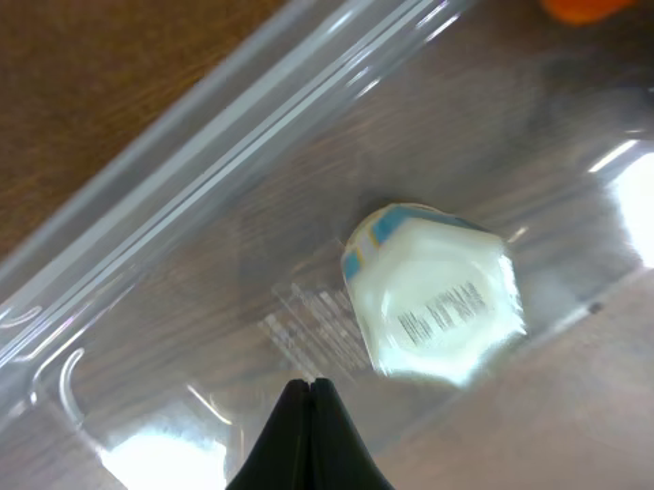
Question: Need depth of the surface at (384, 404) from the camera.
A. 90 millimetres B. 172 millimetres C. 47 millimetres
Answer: B

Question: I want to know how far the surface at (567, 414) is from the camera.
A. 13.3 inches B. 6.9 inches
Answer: B

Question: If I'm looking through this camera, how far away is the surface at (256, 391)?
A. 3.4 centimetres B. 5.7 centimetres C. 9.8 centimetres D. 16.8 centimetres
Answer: D

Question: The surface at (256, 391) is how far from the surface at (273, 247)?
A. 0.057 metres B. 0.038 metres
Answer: A

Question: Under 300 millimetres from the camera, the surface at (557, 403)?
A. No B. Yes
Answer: B

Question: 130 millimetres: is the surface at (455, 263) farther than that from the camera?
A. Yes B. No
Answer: B

